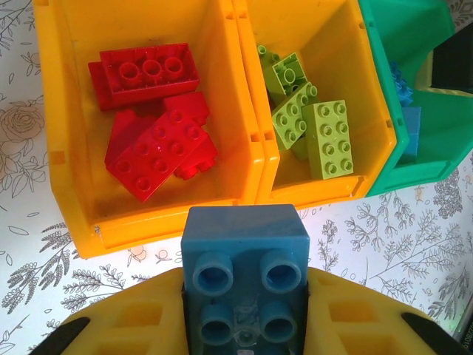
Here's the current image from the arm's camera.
Determine whether the red bricks is wider than 10 cm. No
Quick one: depth of the blue studded brick? 7.6 cm
Work out how far the green plastic bin is from the camera's viewpoint. 31.5 cm
